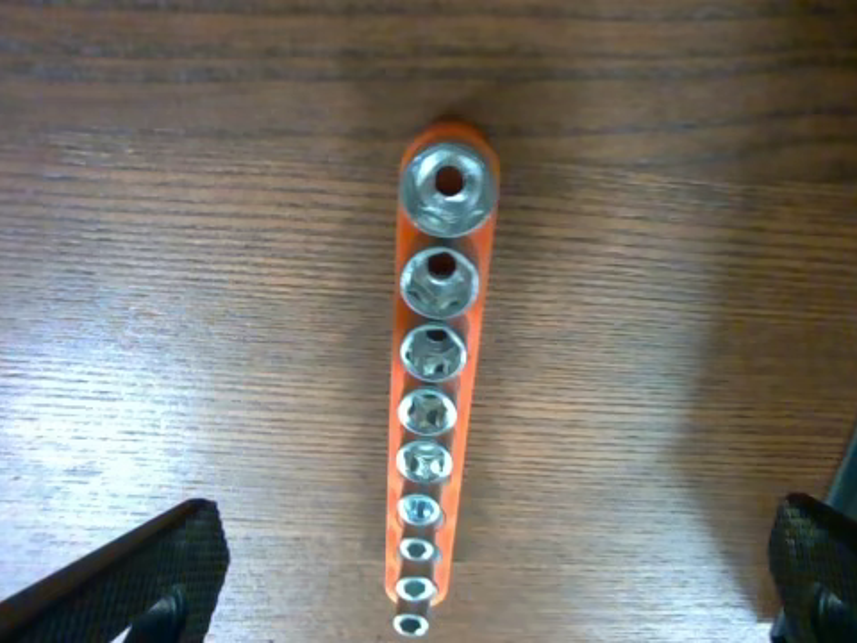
Operator: How far is the orange socket rail at pixel (434, 386) from where the fingertips are?
Robot: 30 millimeters
Operator: how much do we translate the arm in the plane at right angles to the fingers to target the orange plastic rail at pixel (477, 322)
Robot: left 4 millimeters, then up 22 millimeters
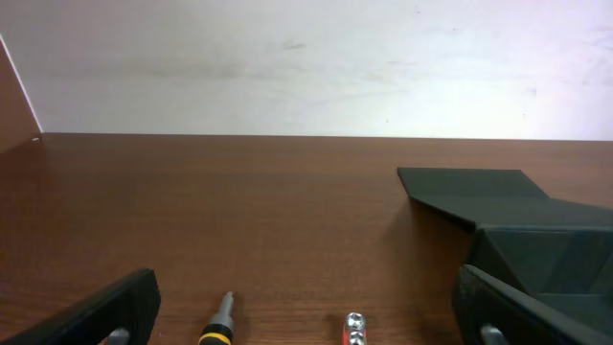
Operator: How far is the container at pixel (541, 235) from where the fingertips are?
Robot: 261 millimeters
Operator: how much do we translate the arm in the plane at right angles to the fingers to target the bit holder at pixel (353, 328)
Robot: right 37 millimeters, then down 146 millimeters
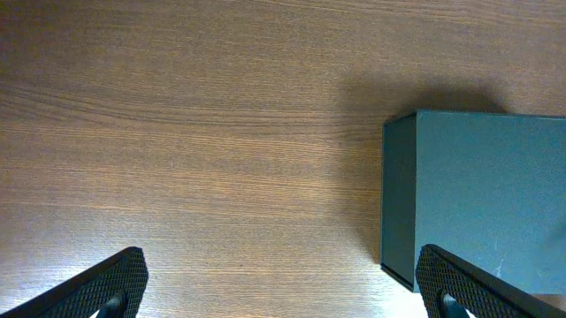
Operator: How far is the container at pixel (486, 194) from where the fingertips are?
Robot: 284 millimeters
